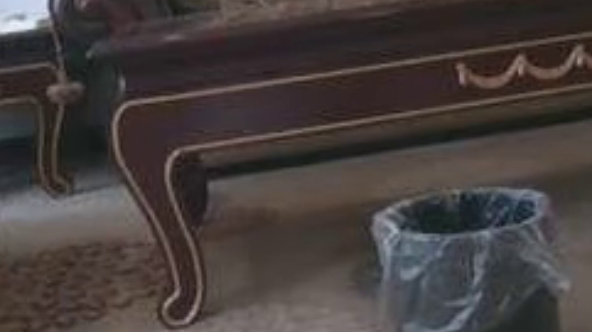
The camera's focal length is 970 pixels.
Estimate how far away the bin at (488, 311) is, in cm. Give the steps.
Real size ≈ 21.2 cm
Endpoints: (389, 325), (559, 302)
Apparent size = √((559 − 389)² + (325 − 302)²) = 172 px
Depth = focal length × real size / apparent size = 970 × 21.2 / 172 = 119.6 cm
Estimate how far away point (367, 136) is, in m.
2.794
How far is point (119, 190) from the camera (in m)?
2.834
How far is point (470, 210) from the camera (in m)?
1.352
